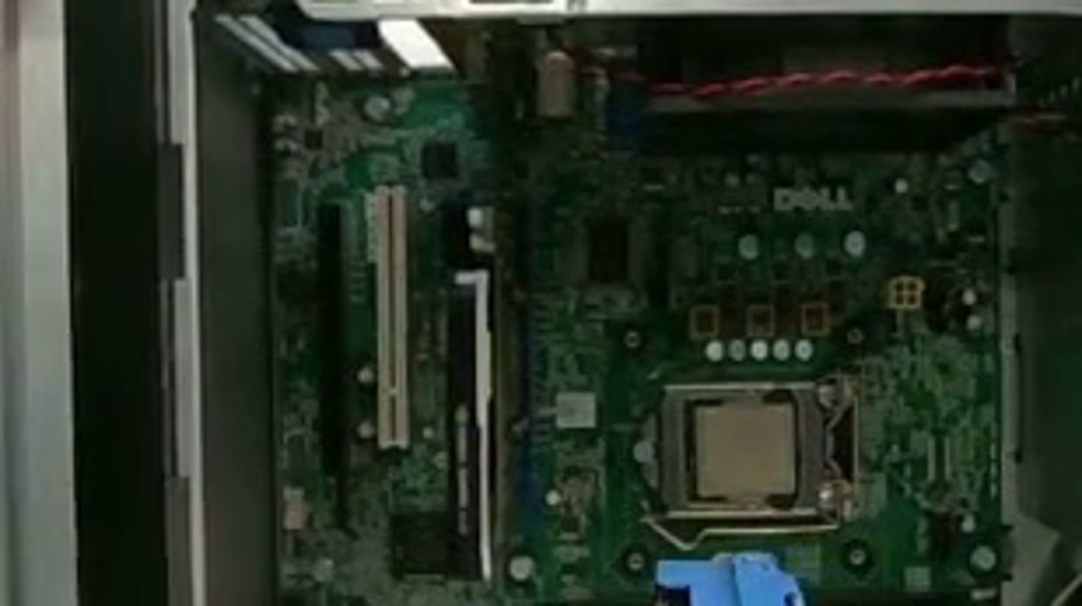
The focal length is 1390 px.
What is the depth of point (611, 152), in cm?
46.4
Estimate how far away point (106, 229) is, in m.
0.307
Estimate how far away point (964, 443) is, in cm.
47.1
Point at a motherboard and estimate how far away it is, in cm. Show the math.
Pixel: (583, 352)
Edges: (278, 430), (999, 412)
Span in pixels = sqrt((999 - 278)^2 + (430 - 412)^2) = 721 px
True span ≈ 24.3 cm
Depth = focal length * true span / span in pixels = 1390 * 24.3 / 721 = 46.8 cm
